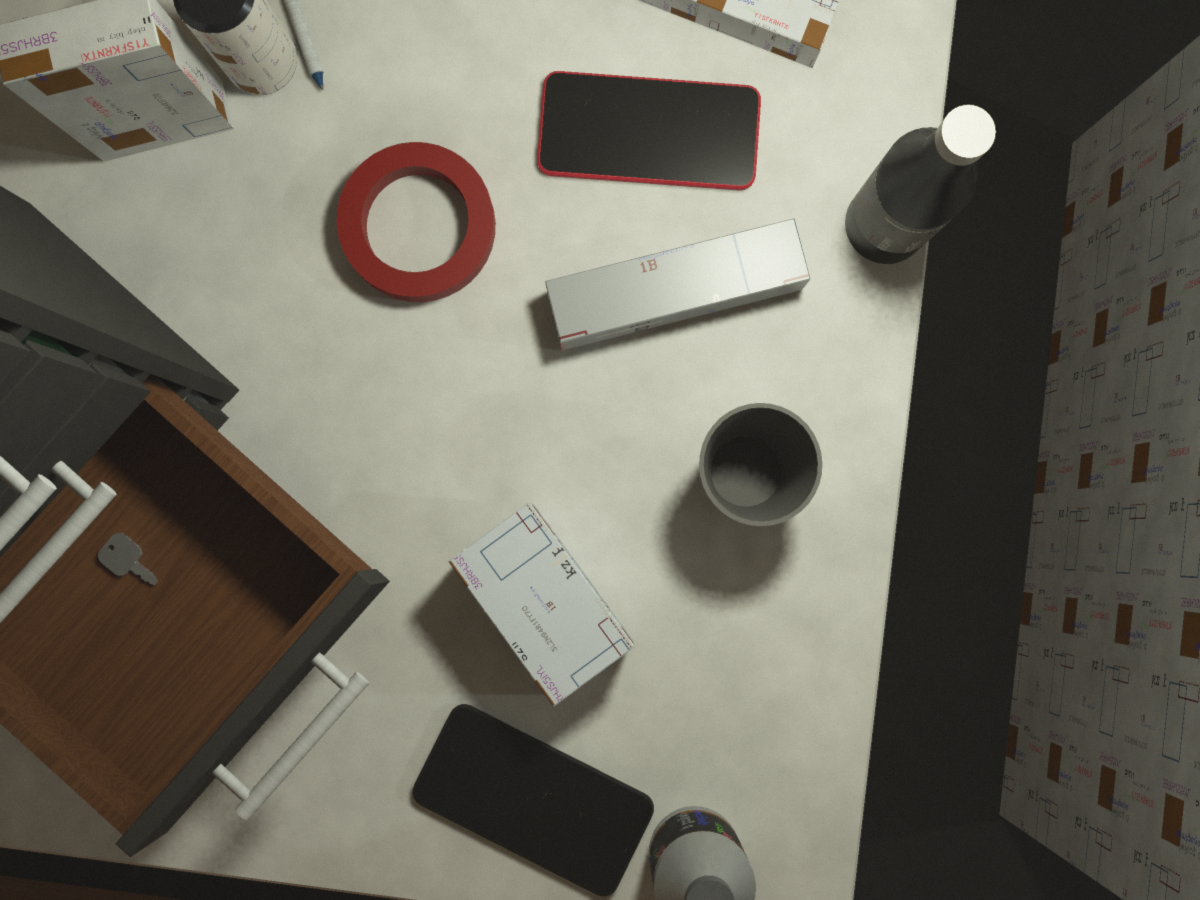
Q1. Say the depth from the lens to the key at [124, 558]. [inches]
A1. 35.7 inches

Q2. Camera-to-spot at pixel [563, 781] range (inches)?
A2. 39.2 inches

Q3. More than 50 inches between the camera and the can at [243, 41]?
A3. No

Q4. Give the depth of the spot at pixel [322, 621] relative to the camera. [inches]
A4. 33.0 inches

